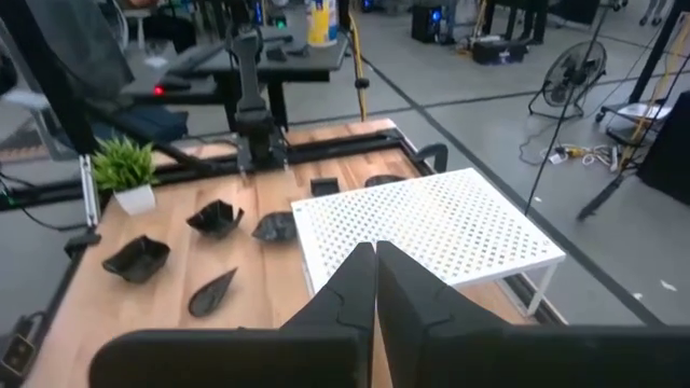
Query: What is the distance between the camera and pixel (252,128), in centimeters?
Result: 80.8 centimeters from the camera.
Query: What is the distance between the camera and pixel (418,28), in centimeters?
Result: 489.4 centimeters from the camera.
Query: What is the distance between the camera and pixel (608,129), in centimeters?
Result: 265.7 centimeters from the camera.
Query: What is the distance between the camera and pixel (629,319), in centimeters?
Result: 141.9 centimeters from the camera.
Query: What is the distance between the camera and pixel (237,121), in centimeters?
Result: 79.1 centimeters from the camera.
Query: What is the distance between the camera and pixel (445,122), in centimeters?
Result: 290.2 centimeters from the camera.
